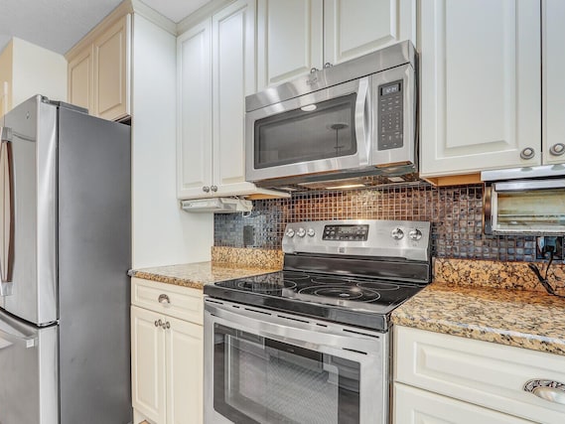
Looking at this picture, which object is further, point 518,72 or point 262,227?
point 262,227

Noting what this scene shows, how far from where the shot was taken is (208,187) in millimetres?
1954

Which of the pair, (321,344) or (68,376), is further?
(68,376)

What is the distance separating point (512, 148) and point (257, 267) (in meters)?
1.44

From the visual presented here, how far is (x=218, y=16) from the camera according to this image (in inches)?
75.2

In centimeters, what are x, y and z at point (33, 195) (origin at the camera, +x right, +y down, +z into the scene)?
(-121, -8, 156)

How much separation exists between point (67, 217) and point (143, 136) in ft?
2.11

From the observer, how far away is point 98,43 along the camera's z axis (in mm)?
2169

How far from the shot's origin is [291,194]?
1.96 meters

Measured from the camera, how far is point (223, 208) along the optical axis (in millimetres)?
2009

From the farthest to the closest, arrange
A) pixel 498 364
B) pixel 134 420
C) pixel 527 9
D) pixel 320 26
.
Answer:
pixel 134 420 → pixel 320 26 → pixel 527 9 → pixel 498 364

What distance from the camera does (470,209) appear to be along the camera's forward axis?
1.43 metres

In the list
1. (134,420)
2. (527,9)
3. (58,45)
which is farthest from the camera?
(58,45)

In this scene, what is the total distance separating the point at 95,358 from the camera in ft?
5.66

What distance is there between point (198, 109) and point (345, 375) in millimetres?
1666

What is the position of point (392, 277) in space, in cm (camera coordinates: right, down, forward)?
(51, 30, 151)

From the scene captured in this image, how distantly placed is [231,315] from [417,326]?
2.43 feet

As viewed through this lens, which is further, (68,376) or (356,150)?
(68,376)

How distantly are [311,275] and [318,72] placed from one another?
989 mm

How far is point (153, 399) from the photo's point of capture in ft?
5.73

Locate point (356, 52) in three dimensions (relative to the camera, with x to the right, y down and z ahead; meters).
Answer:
(0.32, -0.68, 1.39)

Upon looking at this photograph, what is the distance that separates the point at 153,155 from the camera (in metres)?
2.02

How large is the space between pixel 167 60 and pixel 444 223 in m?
1.90
